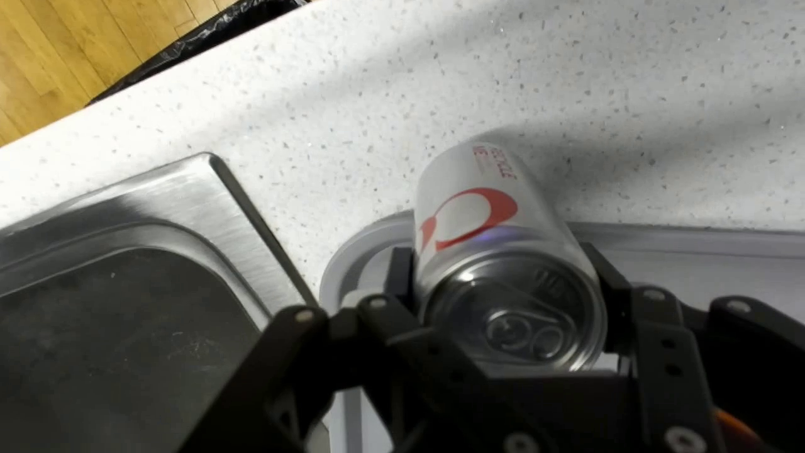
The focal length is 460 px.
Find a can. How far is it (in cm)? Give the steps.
Location: (507, 288)
Opposite edges: (415, 266), (582, 250)
Size in the image = √((582 − 415)² + (266 − 250)²) = 168 px
Physical size ≈ 4.8 cm
Depth = focal length × physical size / size in the image = 460 × 4.8 / 168 = 13.1 cm
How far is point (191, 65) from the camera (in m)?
0.225
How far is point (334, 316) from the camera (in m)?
0.124
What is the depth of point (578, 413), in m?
0.087
